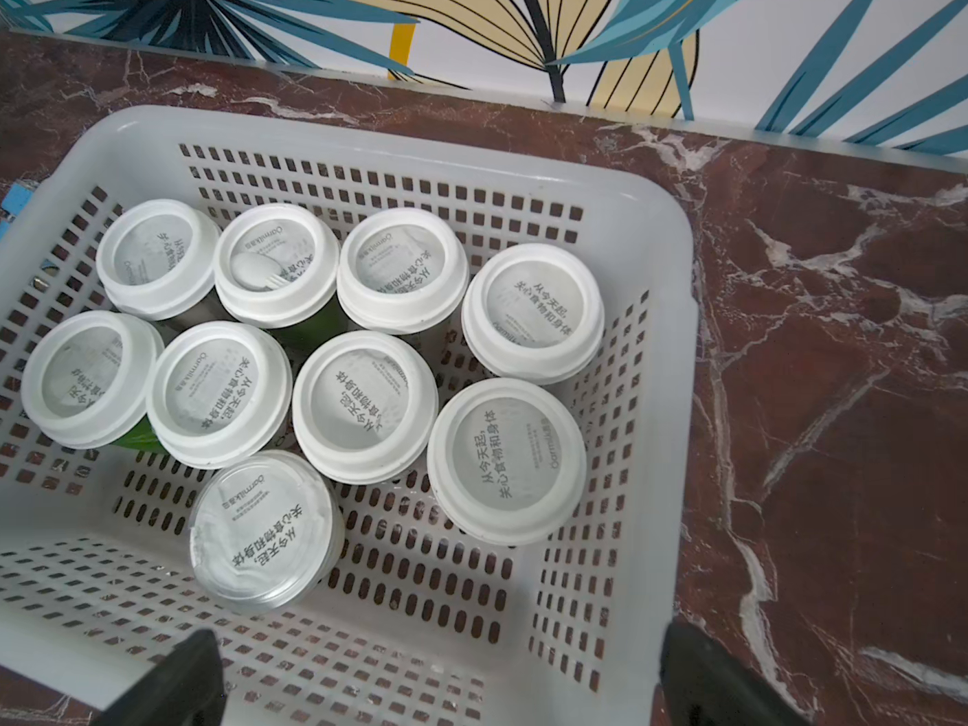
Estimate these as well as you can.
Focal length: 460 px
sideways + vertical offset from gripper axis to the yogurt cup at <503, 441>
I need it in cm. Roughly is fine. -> 3 centimetres to the right; 3 centimetres down
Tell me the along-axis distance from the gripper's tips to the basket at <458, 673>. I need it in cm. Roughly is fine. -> around 8 centimetres
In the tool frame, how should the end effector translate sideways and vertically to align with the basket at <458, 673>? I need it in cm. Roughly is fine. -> 1 centimetre to the right; 13 centimetres down
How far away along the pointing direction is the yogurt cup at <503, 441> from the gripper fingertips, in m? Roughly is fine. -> around 0.12 metres
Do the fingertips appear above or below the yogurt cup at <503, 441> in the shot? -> below
